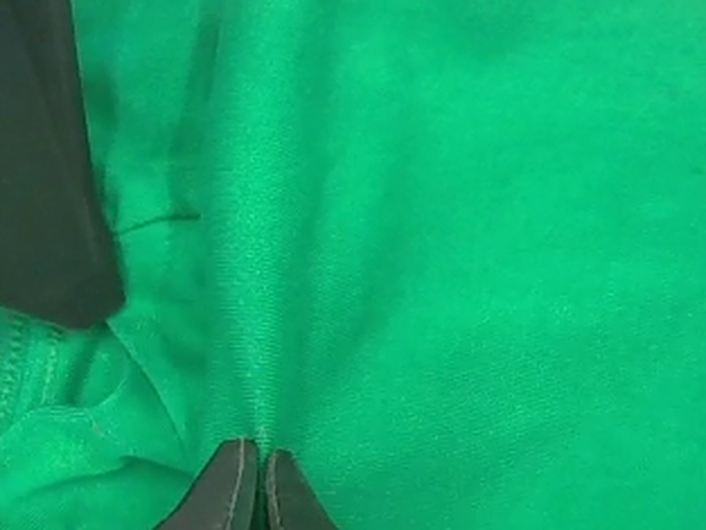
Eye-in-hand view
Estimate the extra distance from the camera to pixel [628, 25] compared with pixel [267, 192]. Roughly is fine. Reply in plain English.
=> 0.03 metres.
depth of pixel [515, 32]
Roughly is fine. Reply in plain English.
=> Around 0.18 metres.
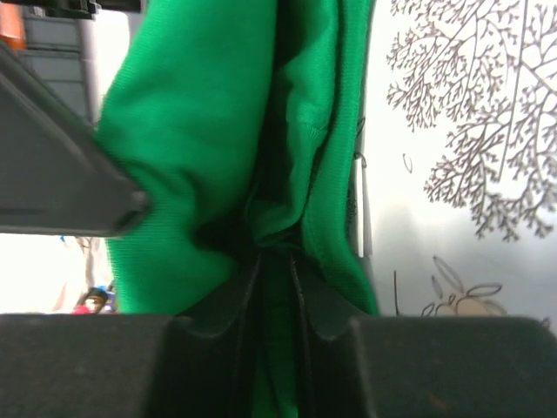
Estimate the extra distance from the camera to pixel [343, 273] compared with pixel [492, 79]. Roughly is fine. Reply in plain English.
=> 0.04 metres.
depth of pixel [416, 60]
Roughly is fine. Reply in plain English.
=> Around 0.08 metres.
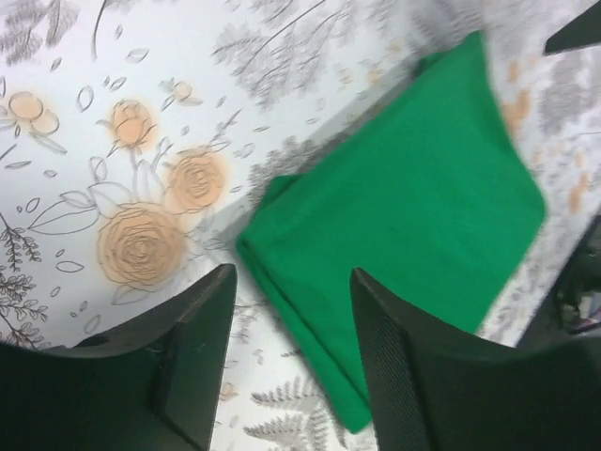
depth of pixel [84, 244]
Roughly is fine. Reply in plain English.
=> Around 0.16 metres.
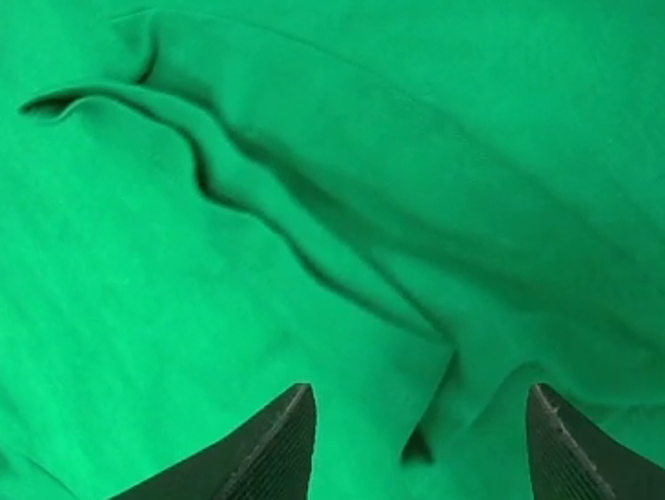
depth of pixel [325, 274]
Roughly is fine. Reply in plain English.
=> Around 0.20 metres.
